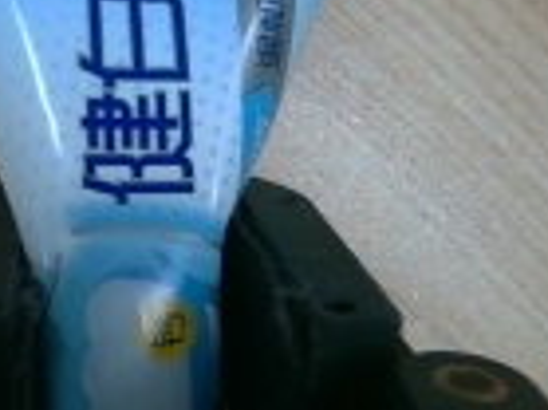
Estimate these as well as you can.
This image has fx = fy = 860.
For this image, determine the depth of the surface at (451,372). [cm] 7.8
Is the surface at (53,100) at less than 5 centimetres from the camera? Nope
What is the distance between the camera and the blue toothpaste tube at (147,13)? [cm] 8.0
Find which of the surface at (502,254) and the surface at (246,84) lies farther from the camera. surface at (502,254)
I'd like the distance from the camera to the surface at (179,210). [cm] 8.2
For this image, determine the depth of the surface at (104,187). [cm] 7.9
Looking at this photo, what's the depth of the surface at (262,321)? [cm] 8.4
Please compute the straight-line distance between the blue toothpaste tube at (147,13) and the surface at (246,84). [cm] 1.2
